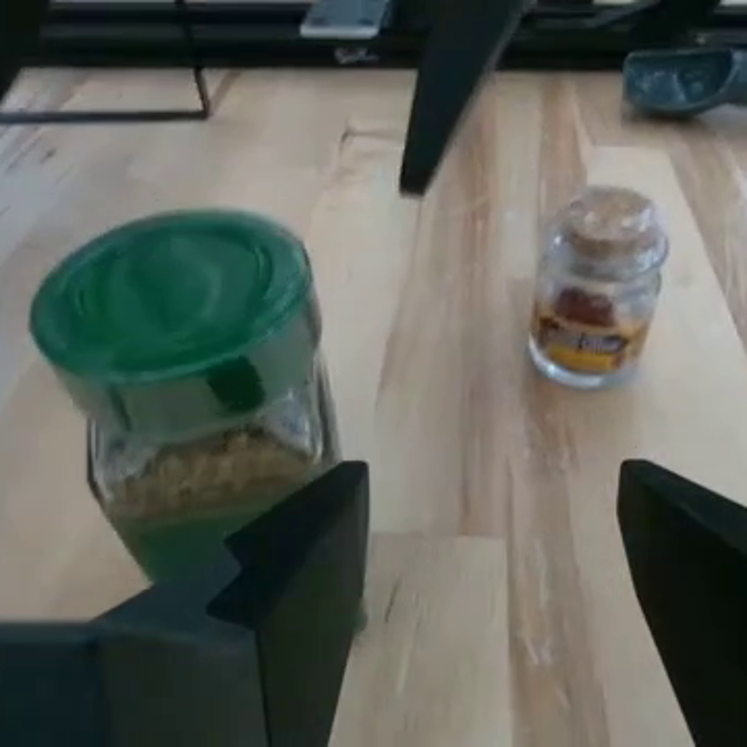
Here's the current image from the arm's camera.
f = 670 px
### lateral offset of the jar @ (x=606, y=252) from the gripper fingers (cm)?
right by 4.0 cm

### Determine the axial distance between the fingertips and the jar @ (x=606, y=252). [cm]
11.0 cm

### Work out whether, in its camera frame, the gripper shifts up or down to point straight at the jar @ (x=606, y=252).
up

